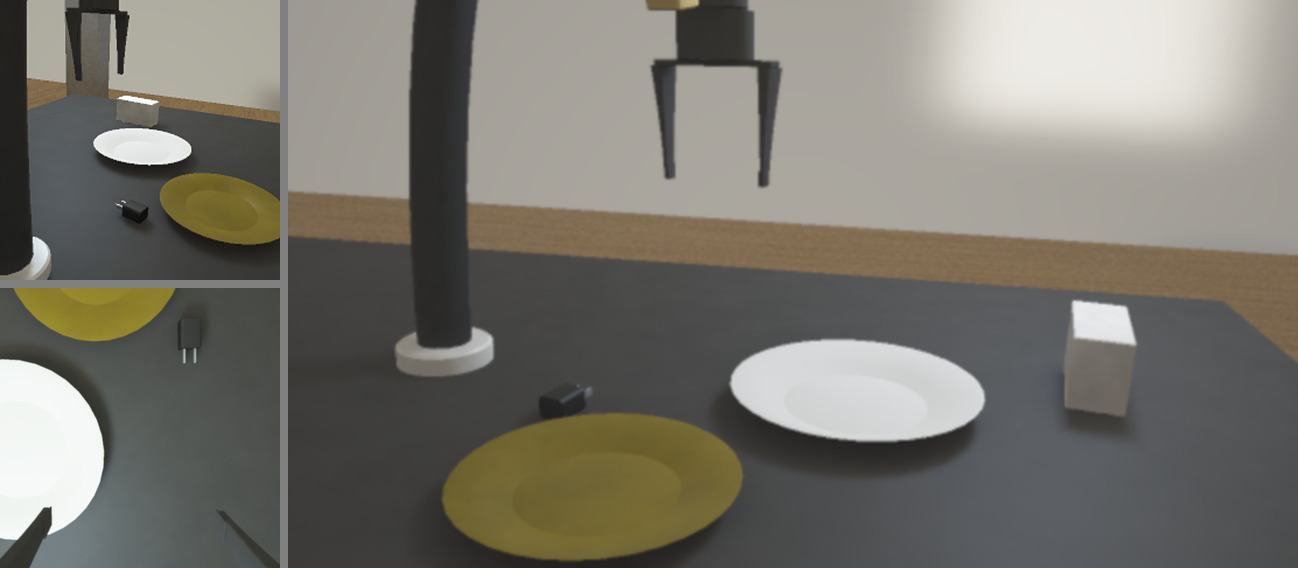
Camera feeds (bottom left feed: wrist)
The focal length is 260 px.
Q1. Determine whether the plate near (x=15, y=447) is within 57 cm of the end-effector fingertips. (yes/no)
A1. yes

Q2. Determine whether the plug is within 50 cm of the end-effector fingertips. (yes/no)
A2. yes

